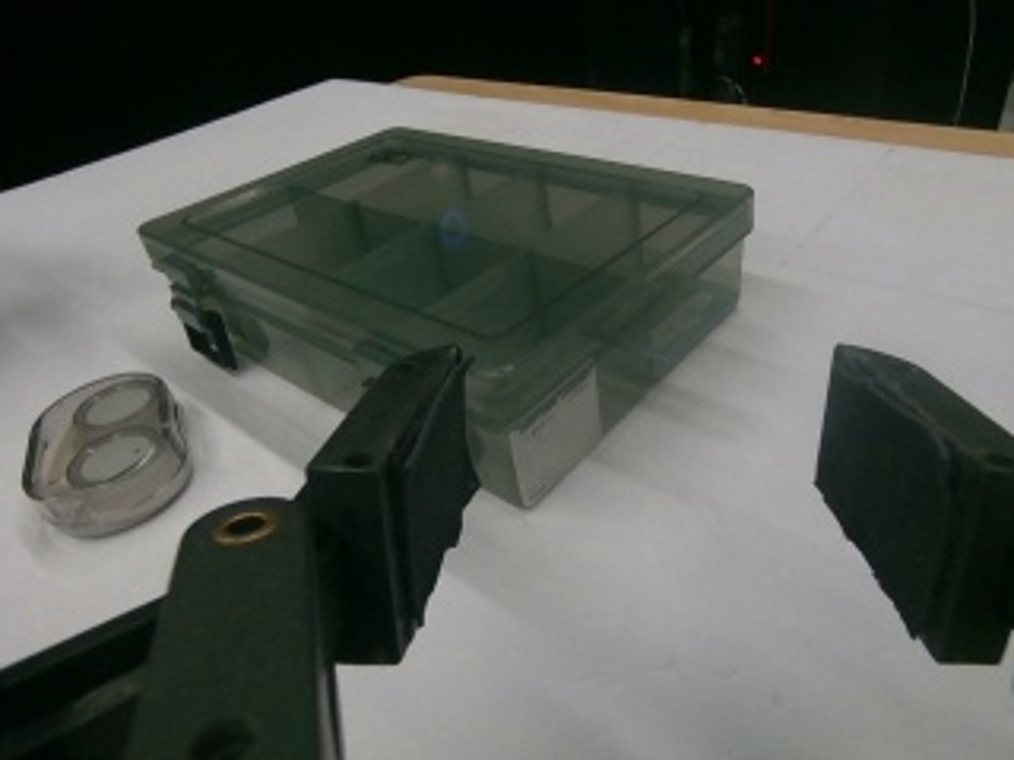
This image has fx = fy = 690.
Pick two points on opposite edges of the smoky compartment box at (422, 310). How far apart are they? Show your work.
Actual span ≈ 19.8 cm
Opposite edges: (154, 265), (685, 354)
Span in the image = √((685 - 154)² + (354 - 265)²) = 538 px
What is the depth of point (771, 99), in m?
1.68
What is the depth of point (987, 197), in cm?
31.6
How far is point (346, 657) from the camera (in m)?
0.07
